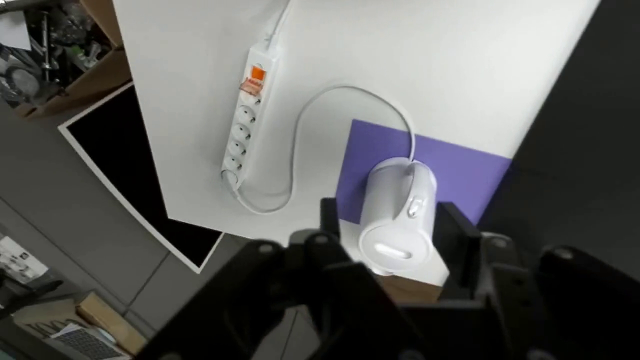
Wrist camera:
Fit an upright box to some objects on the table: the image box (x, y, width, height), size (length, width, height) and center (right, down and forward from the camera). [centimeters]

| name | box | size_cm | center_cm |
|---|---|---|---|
| white power strip | [221, 40, 59, 151] | [33.3, 5.9, 3.8] | [-14.1, -11.3, 72.6] |

